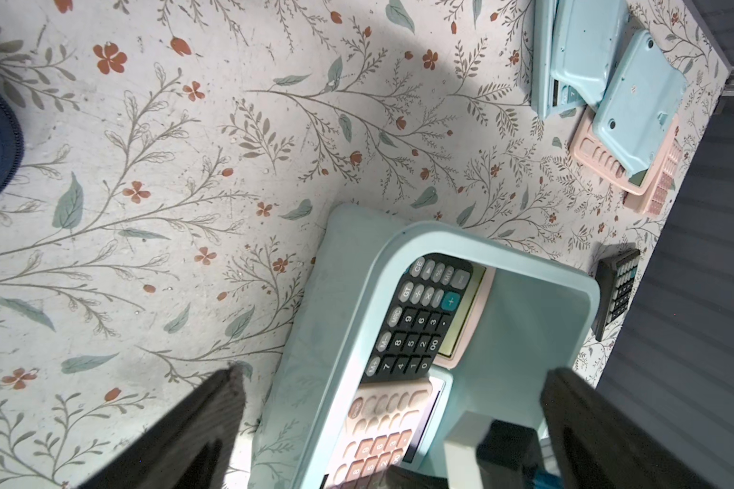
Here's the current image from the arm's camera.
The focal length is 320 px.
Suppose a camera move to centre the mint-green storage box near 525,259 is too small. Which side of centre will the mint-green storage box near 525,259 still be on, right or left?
right

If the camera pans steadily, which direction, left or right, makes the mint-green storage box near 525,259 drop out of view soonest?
left

